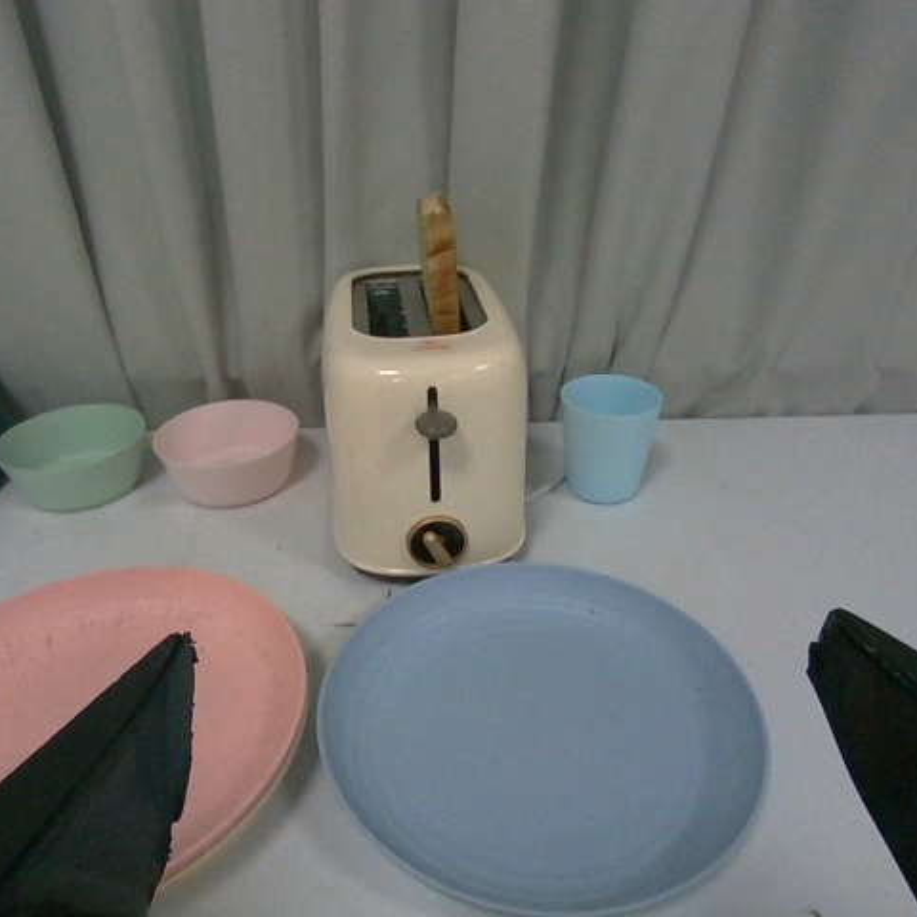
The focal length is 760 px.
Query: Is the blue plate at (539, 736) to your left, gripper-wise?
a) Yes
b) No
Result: b
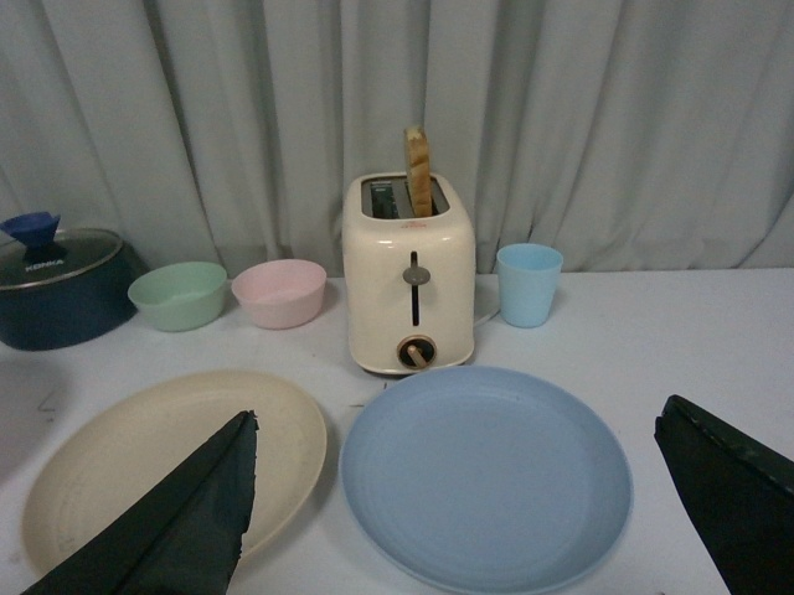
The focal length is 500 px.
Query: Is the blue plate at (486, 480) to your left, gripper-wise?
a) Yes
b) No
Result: b
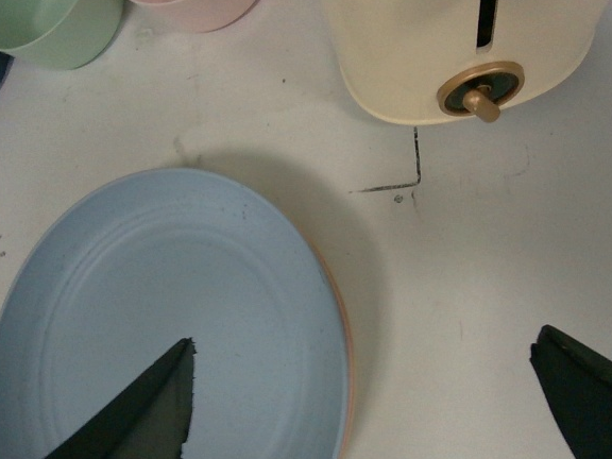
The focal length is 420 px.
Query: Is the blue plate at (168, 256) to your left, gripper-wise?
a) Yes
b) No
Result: a
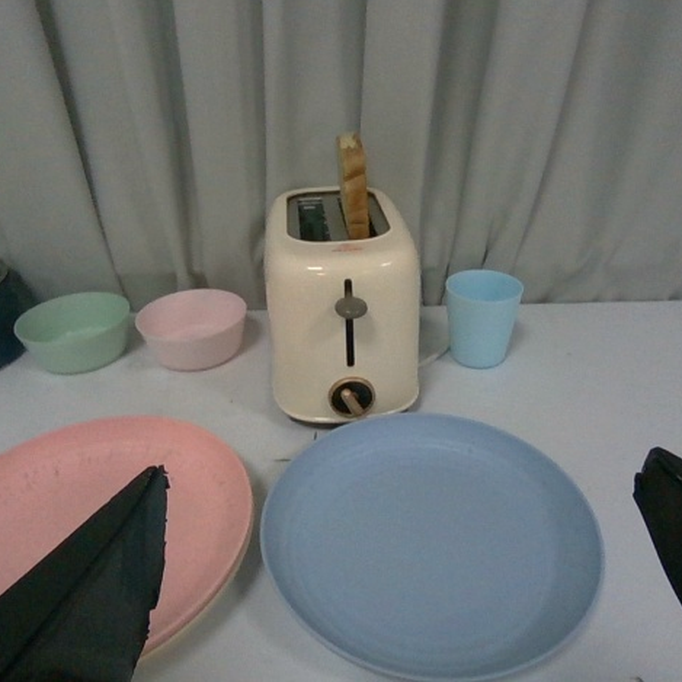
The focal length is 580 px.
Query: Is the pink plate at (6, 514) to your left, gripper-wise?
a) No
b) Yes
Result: b
